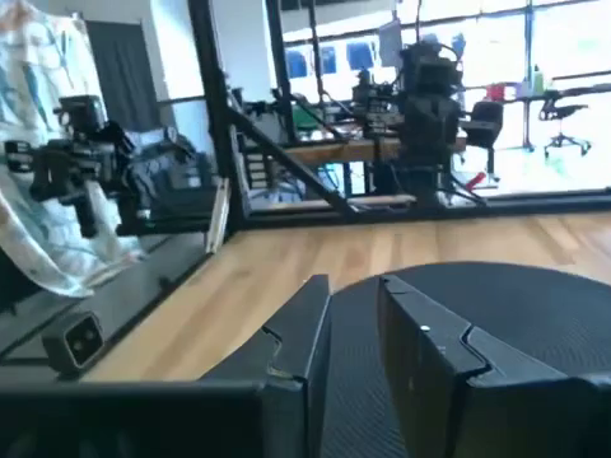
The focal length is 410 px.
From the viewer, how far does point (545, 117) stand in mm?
4296

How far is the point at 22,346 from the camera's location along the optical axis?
7.150ft

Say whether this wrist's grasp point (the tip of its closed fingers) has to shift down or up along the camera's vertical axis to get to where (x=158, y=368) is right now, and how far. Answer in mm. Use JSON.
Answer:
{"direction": "down", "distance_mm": 121}

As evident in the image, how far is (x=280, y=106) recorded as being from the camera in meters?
2.177

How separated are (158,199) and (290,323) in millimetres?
885

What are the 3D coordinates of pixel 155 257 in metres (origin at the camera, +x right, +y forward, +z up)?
(-1.168, 3.302, -0.224)

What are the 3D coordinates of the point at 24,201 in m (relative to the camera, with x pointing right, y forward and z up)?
(-1.679, 2.536, 0.164)

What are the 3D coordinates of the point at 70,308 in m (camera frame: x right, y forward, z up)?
(-1.418, 2.557, -0.481)

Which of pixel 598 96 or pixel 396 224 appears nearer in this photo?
pixel 396 224

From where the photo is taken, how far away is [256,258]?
0.675m

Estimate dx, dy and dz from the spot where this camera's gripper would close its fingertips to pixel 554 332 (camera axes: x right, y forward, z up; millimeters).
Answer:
(220, 271, -80)

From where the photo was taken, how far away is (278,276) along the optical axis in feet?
1.961

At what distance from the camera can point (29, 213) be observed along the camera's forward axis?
2560 mm

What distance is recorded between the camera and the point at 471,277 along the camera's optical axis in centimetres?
50.6

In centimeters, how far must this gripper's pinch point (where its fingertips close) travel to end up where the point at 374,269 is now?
47.7

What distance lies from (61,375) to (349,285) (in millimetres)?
328

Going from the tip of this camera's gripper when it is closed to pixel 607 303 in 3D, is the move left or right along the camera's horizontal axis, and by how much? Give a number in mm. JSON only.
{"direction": "right", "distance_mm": 296}

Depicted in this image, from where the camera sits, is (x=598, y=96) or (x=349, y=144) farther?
(x=598, y=96)

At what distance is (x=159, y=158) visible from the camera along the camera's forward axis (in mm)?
937

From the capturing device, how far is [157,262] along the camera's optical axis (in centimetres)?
316.2

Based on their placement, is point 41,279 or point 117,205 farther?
point 41,279

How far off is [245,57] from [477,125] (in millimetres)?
3120

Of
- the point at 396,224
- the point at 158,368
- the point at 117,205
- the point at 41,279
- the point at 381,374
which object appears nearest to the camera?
the point at 381,374

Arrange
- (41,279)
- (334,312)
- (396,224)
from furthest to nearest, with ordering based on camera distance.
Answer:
(41,279) → (396,224) → (334,312)

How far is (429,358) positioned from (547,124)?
16.694 ft

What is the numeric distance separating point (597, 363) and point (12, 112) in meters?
3.008

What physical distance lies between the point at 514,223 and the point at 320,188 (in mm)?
338
